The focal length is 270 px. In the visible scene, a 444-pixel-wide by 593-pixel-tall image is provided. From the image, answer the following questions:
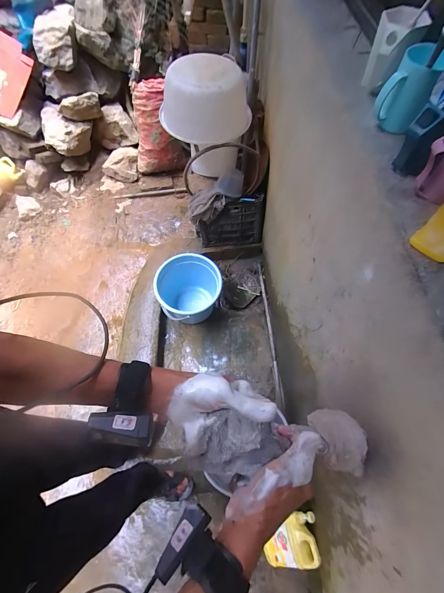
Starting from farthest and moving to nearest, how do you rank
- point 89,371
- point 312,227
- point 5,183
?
point 5,183
point 312,227
point 89,371

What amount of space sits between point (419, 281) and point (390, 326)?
0.350 ft

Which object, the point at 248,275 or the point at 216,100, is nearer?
the point at 216,100

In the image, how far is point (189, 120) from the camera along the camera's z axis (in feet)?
3.657

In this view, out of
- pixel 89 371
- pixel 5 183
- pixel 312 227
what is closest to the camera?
pixel 89 371

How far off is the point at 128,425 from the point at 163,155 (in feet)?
6.543

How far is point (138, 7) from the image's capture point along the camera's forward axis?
176.4 cm

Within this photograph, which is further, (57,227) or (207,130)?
(57,227)

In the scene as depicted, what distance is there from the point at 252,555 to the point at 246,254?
1.435m

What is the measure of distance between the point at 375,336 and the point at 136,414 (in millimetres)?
444

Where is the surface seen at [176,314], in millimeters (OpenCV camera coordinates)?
(-214, 84, 1240)

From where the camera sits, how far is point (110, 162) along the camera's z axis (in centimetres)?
190.4

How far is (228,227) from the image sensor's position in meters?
1.478

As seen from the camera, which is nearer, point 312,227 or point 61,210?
point 312,227

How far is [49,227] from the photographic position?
175.0 centimetres

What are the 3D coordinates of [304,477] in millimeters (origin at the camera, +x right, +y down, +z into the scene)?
(96, 210, 310)

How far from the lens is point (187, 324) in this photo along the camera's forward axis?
4.742ft

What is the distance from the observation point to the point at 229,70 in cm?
105.3

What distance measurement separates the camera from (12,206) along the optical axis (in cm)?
183.2

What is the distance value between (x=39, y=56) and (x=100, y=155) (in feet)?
1.828

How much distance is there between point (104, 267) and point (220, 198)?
2.722 ft

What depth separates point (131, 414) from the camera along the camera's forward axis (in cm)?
30.2

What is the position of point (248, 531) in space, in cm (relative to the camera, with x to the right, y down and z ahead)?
(2.8, 24.2, 27.4)
